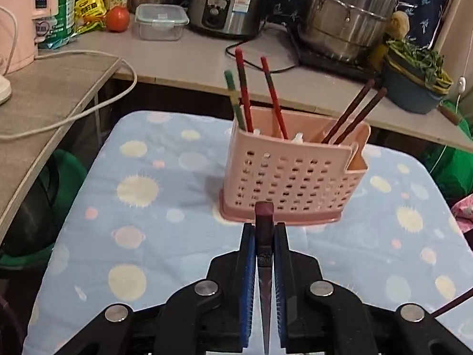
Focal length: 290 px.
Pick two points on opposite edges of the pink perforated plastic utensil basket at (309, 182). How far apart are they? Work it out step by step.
True size ≈ 15.7 cm
Edge pixels: (288, 224), (302, 112)
Size in the image = √((302 − 288)² + (224 − 112)²) = 113 px
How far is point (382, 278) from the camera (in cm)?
36.4
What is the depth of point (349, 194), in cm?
40.7
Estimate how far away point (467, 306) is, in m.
0.34
